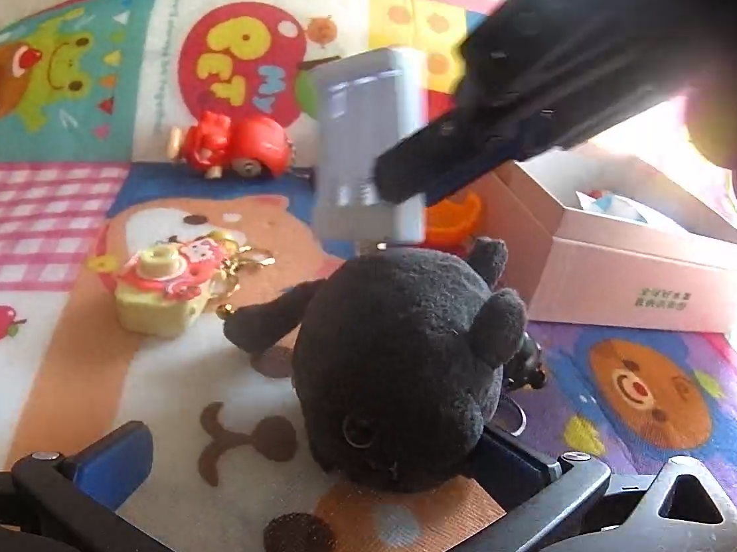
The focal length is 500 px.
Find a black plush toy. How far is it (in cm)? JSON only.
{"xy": [404, 344], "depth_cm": 12.2}
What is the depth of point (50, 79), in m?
0.375
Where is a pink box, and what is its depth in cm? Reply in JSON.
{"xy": [577, 267], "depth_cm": 23.5}
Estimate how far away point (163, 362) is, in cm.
21.0
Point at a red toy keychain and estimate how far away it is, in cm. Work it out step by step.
Pixel: (253, 147)
Opposite edges: (168, 144), (291, 144)
Size in the image = 291 - 168 = 123 px
Actual size ≈ 9.7 cm
Depth = focal length * actual size / size in the image = 500 * 9.7 / 123 = 39.4 cm
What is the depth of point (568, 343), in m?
0.247
